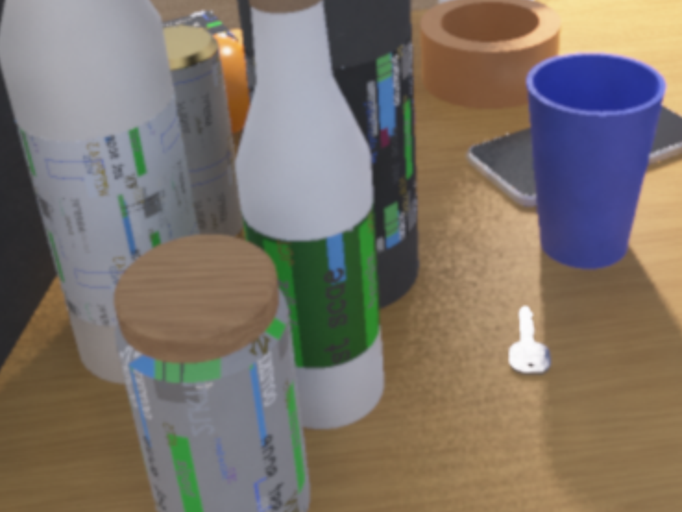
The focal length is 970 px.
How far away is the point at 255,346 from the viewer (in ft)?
1.213

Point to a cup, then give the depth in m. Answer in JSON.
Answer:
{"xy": [590, 152], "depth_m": 0.516}

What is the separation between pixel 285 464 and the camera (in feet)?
1.347

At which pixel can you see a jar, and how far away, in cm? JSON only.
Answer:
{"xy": [215, 396], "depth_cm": 36.7}

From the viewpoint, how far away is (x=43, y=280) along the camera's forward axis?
1.910 ft

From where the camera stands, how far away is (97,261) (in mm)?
473

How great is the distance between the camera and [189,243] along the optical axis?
396 millimetres

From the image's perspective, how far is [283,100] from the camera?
0.394 m

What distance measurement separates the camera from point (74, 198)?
0.451 meters

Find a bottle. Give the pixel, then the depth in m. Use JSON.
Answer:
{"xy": [311, 193], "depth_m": 0.406}
